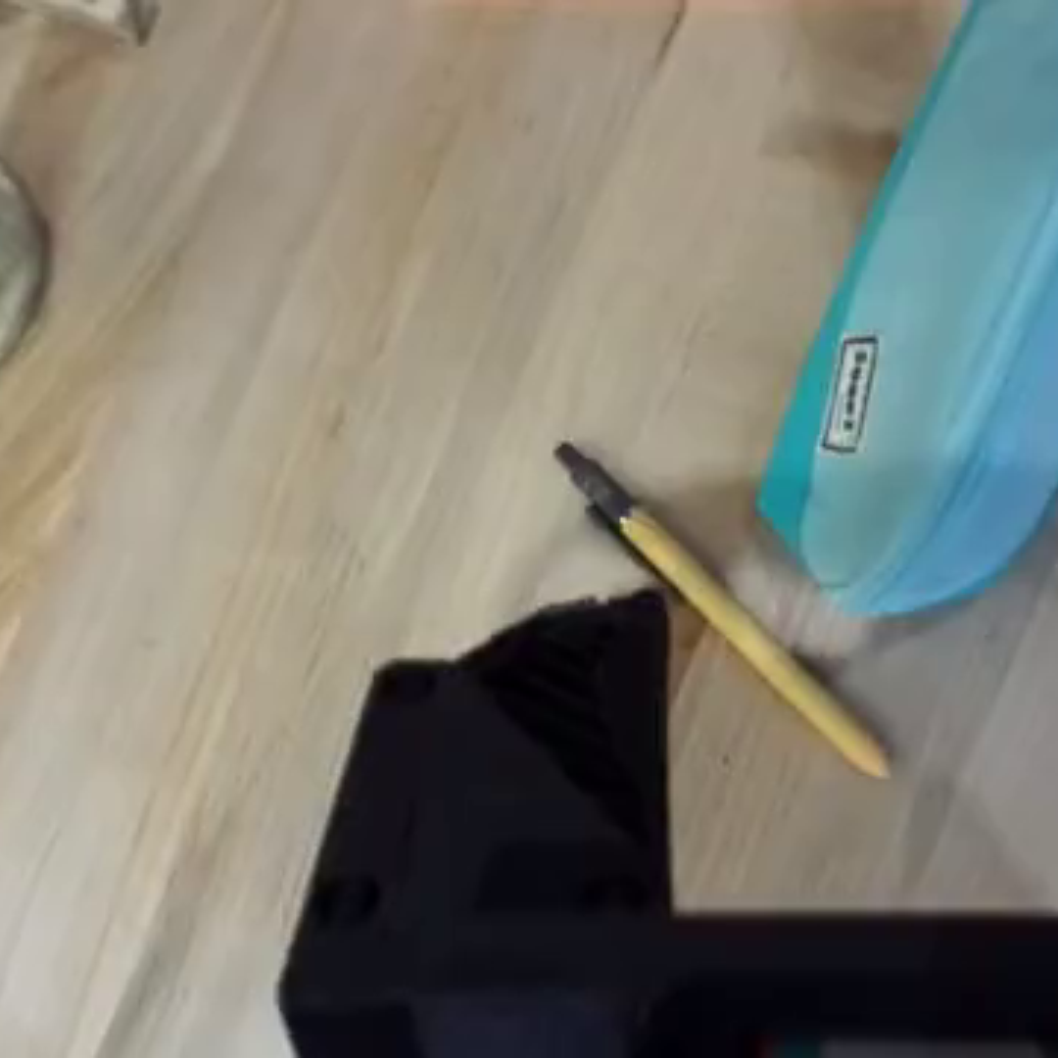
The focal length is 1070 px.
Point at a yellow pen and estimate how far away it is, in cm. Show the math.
Position in the image: (662, 553)
Endpoints: (560, 448), (886, 775)
Span in the image = √((886 − 560)² + (775 − 448)²) = 462 px
Actual span ≈ 14.6 cm
Distance from the camera = focal length × actual span ÷ span in the image = 1070 × 14.6 ÷ 462 = 33.8 cm
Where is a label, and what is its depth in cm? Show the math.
Position in the image: (859, 357)
Endpoints: (839, 450), (863, 335)
Span in the image = √((863 − 839)² + (450 − 335)²) = 117 px
Actual span ≈ 3.1 cm
Distance from the camera = focal length × actual span ÷ span in the image = 1070 × 3.1 ÷ 117 = 28.4 cm
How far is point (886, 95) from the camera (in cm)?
34.8
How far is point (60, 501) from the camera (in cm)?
38.7
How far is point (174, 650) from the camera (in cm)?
37.6
